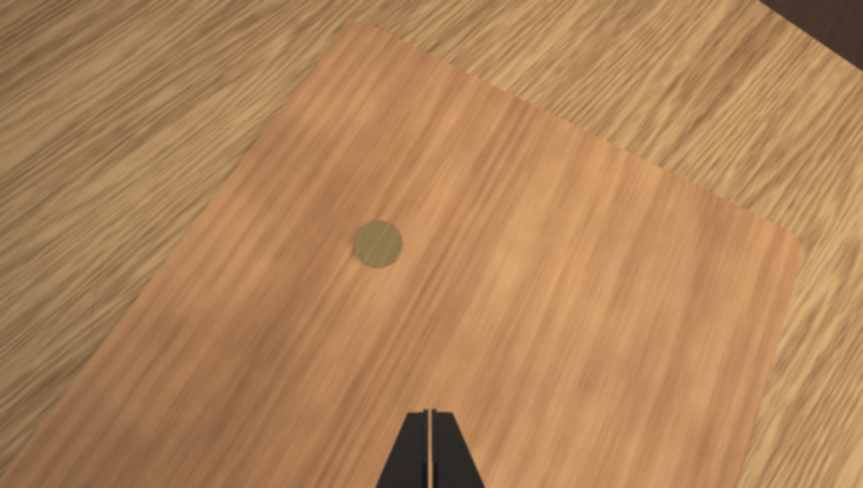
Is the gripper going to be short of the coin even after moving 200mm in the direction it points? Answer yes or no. No.
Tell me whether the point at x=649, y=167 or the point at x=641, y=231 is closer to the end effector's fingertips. Go with the point at x=641, y=231.
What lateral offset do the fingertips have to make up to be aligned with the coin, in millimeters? Close to 26mm left.
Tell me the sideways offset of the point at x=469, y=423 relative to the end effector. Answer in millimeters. Should be 18mm right.
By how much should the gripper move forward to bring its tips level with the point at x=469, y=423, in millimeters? Approx. 70mm.
